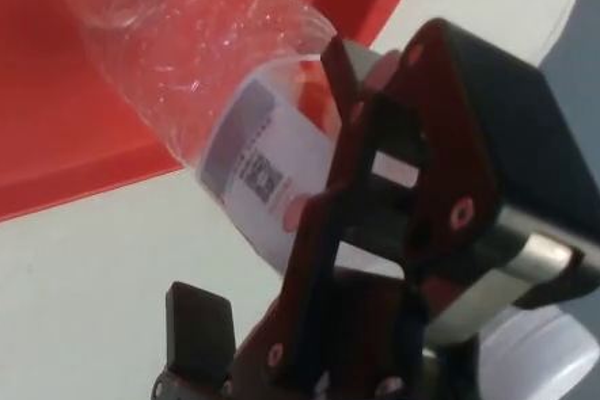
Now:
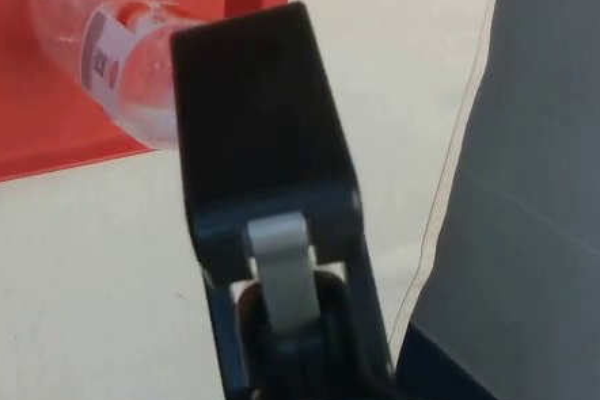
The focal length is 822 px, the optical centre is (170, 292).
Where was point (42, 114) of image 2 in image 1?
[60, 128]
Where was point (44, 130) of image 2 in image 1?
[58, 148]
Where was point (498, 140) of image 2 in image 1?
hidden
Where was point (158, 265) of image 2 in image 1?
[161, 281]
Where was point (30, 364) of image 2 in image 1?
out of view
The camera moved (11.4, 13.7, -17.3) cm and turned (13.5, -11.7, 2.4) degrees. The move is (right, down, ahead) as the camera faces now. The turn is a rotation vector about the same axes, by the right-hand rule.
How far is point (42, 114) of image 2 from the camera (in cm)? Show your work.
In image 1: (60, 128)
Lens distortion: small
With the camera's turn undone = (60, 128) rotated by (-13.5, 11.7, -2.4) degrees = (227, 326)
Shift in y = 326 - 114 = 212 px
Pixels from centre = 326 - 292 = 34 px
Depth = (focal length * move down - pixels from centre * move ahead) / shift = (822 * 13.7 - 34 * (-17.3)) / 212 = (11261.4 - (-588.2)) / 212 = 11849.6 / 212 = 55.9 cm
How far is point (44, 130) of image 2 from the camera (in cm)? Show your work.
In image 1: (58, 148)
Lens distortion: small
With the camera's turn undone = (58, 148) rotated by (-13.5, 11.7, -2.4) degrees = (226, 345)
Shift in y = 345 - 130 = 215 px
Pixels from centre = 345 - 292 = 53 px
Depth = (focal length * move down - pixels from centre * move ahead) / shift = (822 * 13.7 - 53 * (-17.3)) / 215 = (11261.4 - (-916.9)) / 215 = 12178.3 / 215 = 56.6 cm
